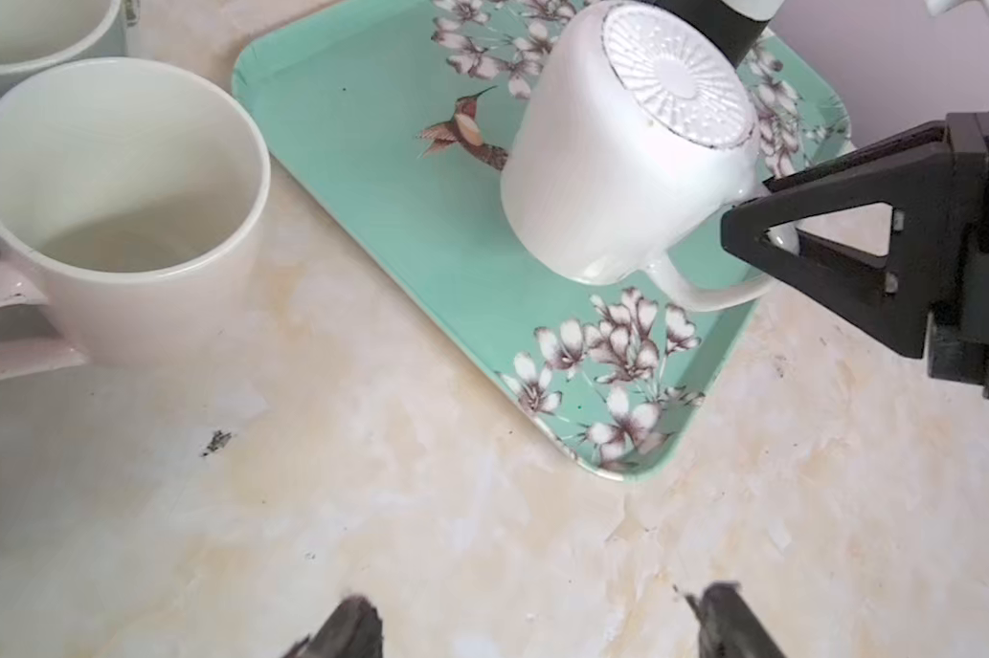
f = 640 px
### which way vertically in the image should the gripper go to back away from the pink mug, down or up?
down

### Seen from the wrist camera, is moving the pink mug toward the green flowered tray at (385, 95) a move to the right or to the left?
right

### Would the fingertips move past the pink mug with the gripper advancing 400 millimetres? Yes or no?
yes

